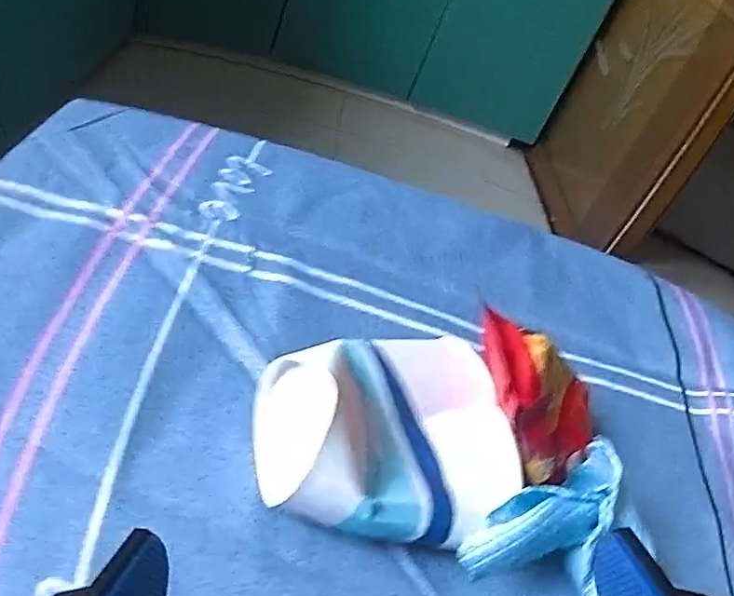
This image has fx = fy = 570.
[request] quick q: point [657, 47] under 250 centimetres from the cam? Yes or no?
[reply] Yes
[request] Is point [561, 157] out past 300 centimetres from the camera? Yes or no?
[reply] No
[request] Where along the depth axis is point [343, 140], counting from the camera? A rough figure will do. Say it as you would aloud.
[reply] One hundred forty-five centimetres
